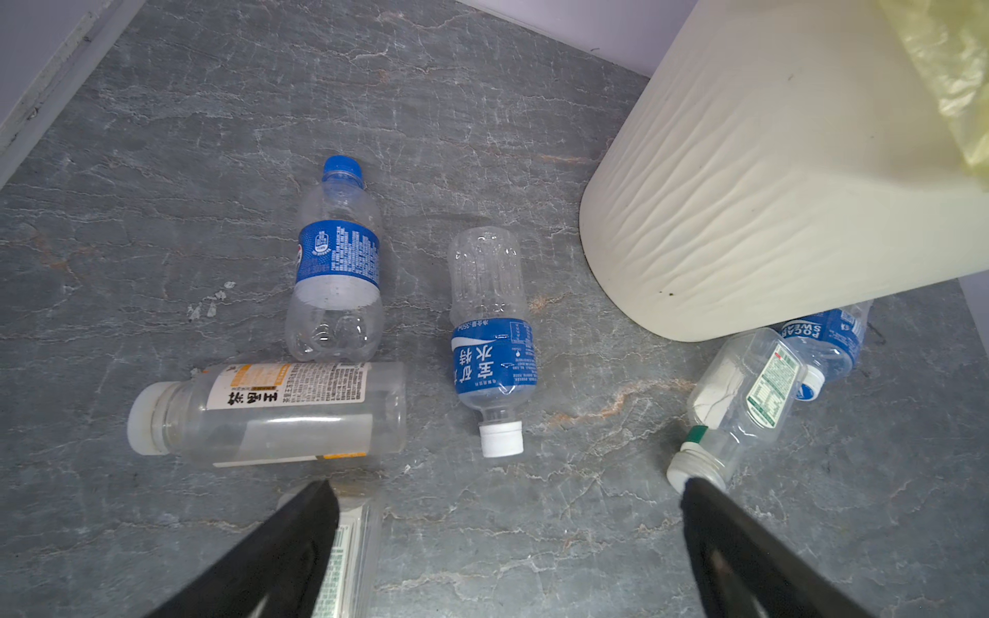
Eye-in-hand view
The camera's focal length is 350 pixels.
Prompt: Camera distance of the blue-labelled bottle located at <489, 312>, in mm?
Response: Somewhere near 255mm.

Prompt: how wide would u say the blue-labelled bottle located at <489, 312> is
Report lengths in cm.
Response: It's about 6.1cm across.

